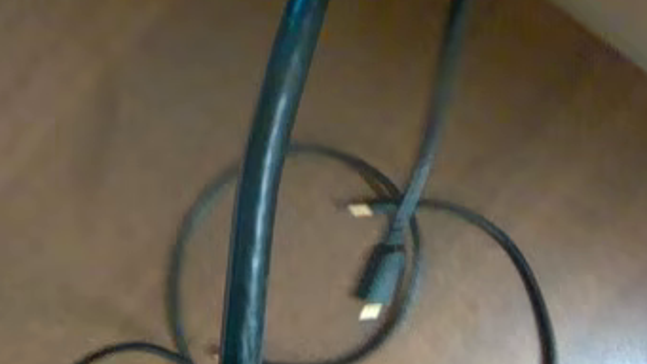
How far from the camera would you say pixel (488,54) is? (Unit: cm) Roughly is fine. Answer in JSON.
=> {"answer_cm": 47}
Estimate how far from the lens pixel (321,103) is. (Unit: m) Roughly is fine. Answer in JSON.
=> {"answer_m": 0.46}
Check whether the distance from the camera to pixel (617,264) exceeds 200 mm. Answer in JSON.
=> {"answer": true}
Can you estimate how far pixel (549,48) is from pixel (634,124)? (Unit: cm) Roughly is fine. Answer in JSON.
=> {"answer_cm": 8}
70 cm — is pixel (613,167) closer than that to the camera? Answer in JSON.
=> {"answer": true}
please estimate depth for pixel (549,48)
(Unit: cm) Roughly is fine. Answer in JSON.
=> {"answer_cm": 48}
